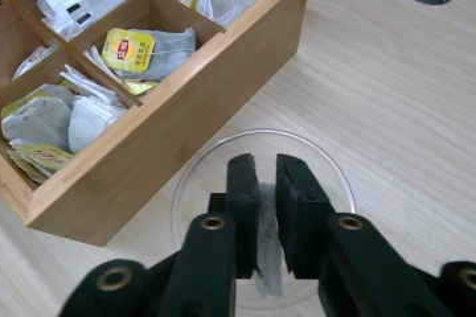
On which side should I place a label so it sits over the yellow label @ x=128, y=45, left or right? Answer in JSON.

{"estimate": "left"}

To keep a napkin apart from the yellow label @ x=128, y=45, which side of the photo, right or left, should it be placed on? Answer in JSON.

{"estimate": "right"}

